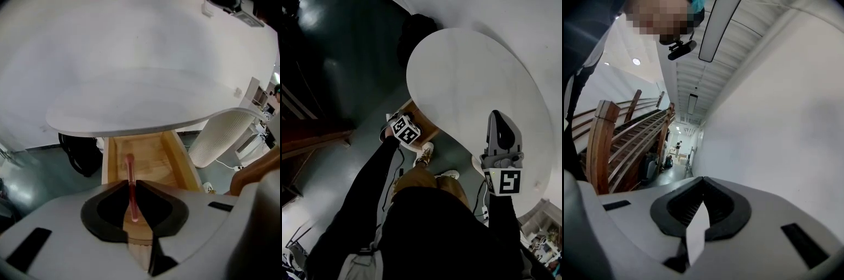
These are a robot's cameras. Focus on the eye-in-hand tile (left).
Q: The open wooden drawer at (x=147, y=156) is how far from the camera, in inches? Round it. Leave out the unit.
A: 14
Q: From the camera, how far is the black bag at (x=79, y=156), in inches? Round it. Leave out the unit.
A: 27
Q: Would you say the surface at (x=63, y=169) lies more than 54 in from where the camera is? Answer yes or no.
A: No
Q: Order the surface at (x=109, y=146) and the surface at (x=206, y=175) by distance to the camera: which is closest?
A: surface at (x=109, y=146)
Q: camera to the surface at (x=168, y=158) distance pls
Report lengths in inches. Round it. Leave out the unit.
A: 14
Q: Which is further off, the surface at (x=149, y=158) or the surface at (x=63, y=145)?
A: surface at (x=63, y=145)
